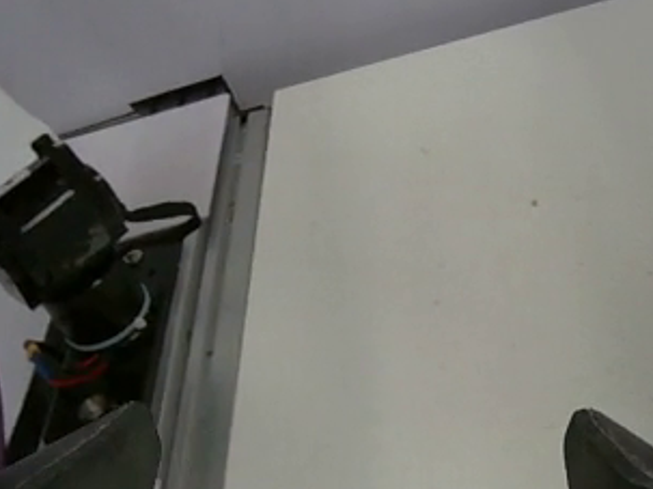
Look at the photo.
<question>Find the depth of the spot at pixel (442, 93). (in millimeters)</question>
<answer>Roughly 719 millimeters.</answer>
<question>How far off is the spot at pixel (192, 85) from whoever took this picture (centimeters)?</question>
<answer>I'd say 85.5 centimeters.</answer>
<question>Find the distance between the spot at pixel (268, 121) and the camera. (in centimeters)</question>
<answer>I'd estimate 79.8 centimeters.</answer>
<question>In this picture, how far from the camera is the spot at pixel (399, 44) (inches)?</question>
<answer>Depth: 32.2 inches.</answer>
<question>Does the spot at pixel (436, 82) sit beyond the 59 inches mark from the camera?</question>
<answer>No</answer>
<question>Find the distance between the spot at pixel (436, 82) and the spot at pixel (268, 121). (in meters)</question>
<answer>About 0.162 meters.</answer>
